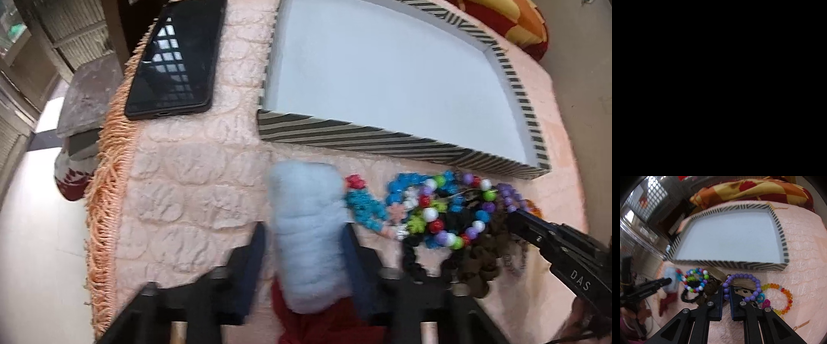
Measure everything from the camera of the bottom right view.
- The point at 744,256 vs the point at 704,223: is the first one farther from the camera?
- no
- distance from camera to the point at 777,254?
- Roughly 0.147 m.
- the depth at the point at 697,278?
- It's 0.183 m away.
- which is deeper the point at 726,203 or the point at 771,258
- It's the point at 726,203.
